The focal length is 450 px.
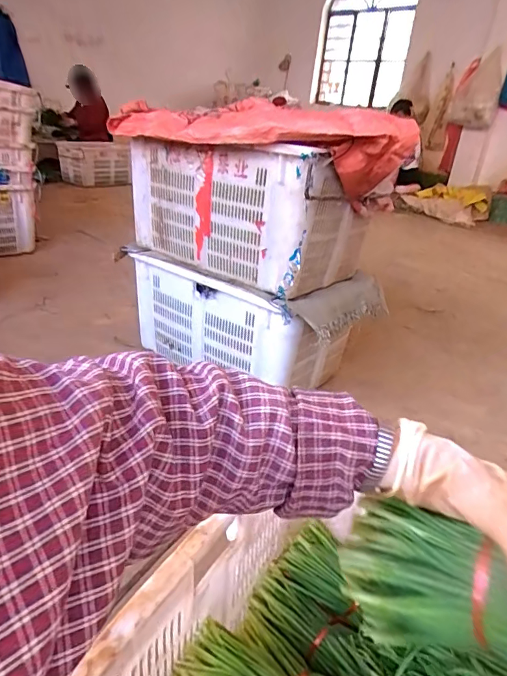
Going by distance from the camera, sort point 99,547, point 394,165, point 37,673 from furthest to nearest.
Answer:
1. point 394,165
2. point 99,547
3. point 37,673

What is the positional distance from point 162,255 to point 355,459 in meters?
1.093

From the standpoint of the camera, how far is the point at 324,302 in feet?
3.842

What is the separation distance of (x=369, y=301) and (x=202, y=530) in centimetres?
102.2

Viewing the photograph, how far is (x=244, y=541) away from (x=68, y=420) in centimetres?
40.5

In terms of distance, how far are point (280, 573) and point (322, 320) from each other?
0.635 metres

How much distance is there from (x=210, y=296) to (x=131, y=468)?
1.032m

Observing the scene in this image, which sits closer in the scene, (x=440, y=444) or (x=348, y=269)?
(x=440, y=444)

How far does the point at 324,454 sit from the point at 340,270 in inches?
41.45

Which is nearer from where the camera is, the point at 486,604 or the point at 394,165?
the point at 486,604

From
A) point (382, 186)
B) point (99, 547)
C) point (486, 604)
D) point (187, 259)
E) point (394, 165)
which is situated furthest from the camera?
point (187, 259)

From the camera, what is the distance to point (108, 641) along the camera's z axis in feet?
1.247

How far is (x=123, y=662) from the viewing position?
0.387 meters

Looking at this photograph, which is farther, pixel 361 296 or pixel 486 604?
pixel 361 296

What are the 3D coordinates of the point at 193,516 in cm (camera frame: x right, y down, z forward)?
(-4.4, 13.1, 33.3)

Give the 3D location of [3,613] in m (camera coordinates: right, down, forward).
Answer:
(-0.098, 0.108, 0.178)

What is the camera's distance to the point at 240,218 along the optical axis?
116.0 centimetres

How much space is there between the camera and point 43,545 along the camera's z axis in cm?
19.6

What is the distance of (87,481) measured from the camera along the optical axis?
0.220 m

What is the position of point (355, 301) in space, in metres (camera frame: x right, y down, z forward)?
(0.298, -0.107, 1.322)

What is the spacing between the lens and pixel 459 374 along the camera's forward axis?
1729 mm

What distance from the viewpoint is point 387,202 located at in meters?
1.257

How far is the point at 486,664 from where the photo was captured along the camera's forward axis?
50.7 centimetres
